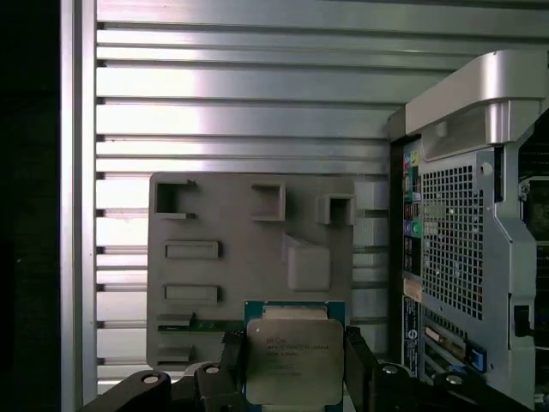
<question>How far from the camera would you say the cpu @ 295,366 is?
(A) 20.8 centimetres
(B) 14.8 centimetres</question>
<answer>B</answer>
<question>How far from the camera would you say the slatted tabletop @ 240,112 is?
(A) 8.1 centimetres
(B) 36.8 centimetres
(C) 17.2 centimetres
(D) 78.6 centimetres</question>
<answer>B</answer>
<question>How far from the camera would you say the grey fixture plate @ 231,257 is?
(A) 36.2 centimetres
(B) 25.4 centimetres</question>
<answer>A</answer>
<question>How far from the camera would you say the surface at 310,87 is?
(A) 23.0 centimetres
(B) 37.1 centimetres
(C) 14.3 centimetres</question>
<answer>B</answer>
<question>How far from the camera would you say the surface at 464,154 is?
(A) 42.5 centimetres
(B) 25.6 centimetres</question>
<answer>B</answer>
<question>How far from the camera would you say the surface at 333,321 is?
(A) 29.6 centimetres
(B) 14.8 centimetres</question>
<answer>B</answer>
